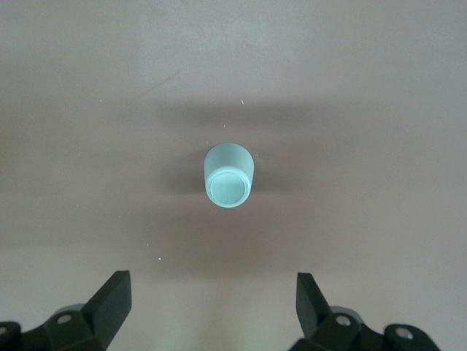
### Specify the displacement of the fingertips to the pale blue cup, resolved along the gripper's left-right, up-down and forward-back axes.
0.5 centimetres right; 5.2 centimetres up; 19.6 centimetres forward

